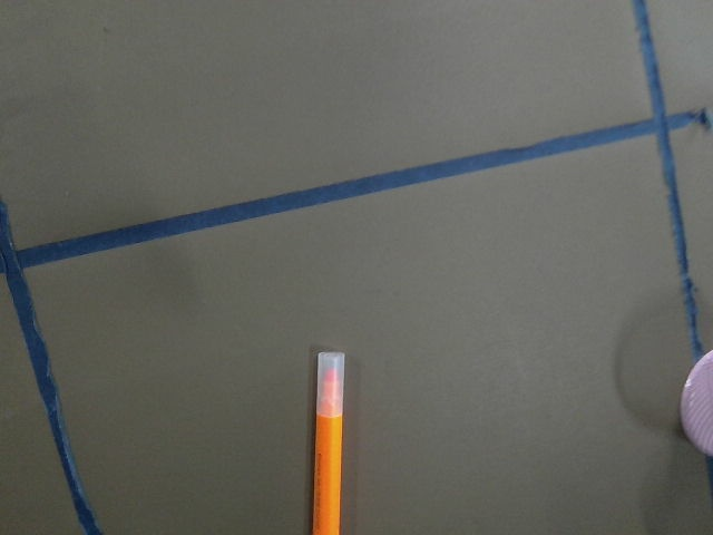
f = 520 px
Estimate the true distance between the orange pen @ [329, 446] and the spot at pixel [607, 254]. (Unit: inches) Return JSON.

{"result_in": 8.5}

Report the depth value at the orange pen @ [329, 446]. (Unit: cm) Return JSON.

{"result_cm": 30.9}

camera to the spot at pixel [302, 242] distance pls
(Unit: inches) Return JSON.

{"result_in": 11.9}

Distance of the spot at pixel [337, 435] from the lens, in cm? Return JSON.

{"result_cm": 30.9}

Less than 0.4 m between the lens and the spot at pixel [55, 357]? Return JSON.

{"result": true}

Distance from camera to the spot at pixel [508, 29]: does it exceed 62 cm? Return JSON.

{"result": false}

